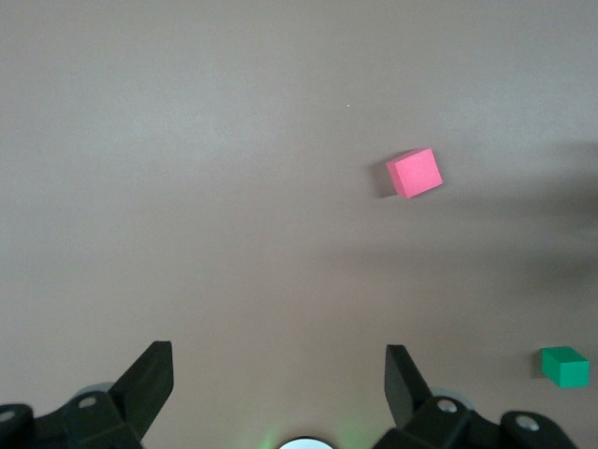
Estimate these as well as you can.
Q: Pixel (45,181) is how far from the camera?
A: 62.3 cm.
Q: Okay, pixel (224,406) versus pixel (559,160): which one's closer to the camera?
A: Pixel (559,160).
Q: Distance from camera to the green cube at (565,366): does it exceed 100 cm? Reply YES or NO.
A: NO.
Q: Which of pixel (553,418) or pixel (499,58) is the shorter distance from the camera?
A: Pixel (499,58).
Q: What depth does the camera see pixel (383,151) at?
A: 60.8 cm.
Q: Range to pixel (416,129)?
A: 60.1 cm.
